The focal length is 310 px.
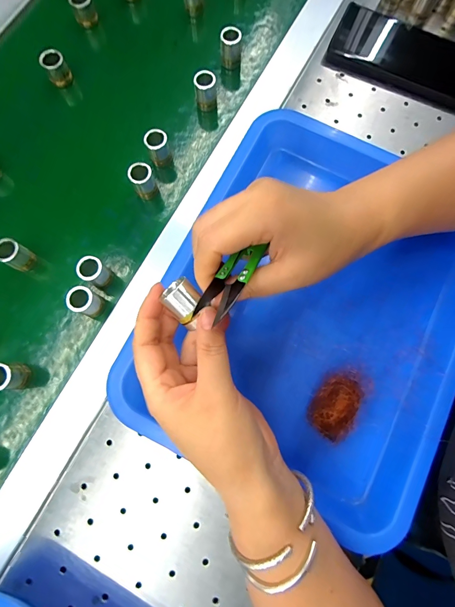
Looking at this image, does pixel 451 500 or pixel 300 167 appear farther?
pixel 300 167

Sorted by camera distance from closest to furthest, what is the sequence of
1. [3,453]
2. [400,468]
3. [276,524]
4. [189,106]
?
[276,524] → [400,468] → [3,453] → [189,106]

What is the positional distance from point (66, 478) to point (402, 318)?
33.1 cm

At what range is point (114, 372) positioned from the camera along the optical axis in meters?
0.26

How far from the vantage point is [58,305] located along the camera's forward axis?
1.010 feet

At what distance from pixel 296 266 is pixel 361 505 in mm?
212

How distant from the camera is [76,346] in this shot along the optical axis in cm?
29.7

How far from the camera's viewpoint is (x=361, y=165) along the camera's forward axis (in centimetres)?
30.9

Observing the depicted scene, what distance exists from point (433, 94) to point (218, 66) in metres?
0.24

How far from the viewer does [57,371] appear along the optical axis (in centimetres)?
29.3

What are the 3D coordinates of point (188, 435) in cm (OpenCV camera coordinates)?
(-2.3, 7.7, 18.3)

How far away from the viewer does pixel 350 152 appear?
0.998 ft

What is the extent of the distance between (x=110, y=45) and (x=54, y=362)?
0.40 metres

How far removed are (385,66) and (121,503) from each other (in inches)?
20.21

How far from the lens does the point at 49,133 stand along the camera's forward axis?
14.71 inches

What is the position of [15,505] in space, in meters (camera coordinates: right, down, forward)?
(-0.222, 0.212, 0.329)

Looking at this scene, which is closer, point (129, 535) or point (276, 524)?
point (276, 524)

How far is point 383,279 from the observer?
30.8 centimetres

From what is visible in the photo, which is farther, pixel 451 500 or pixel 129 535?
pixel 129 535

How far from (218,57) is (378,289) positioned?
31.9cm

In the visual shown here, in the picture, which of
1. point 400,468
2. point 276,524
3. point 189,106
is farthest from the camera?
point 189,106

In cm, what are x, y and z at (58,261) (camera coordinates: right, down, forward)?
(-17.2, -4.3, 31.8)

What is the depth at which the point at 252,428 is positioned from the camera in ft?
0.61
